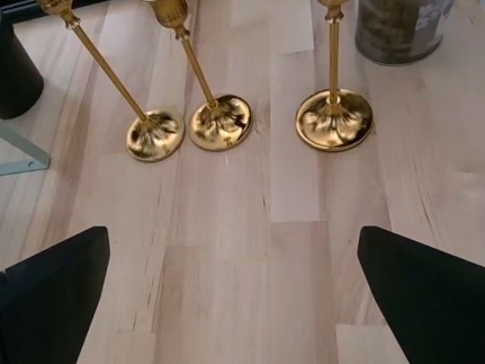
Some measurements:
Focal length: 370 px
(1) Where would you grab the candle stick holder at pixel 154,135, its right or left side, to pull it in toward the middle of the image?
Solution: right
(2) Suppose a robot drags the candle stick holder at pixel 154,135 a little to the right. Relative to the image, is that toward the centre or away from the centre?
Solution: toward the centre
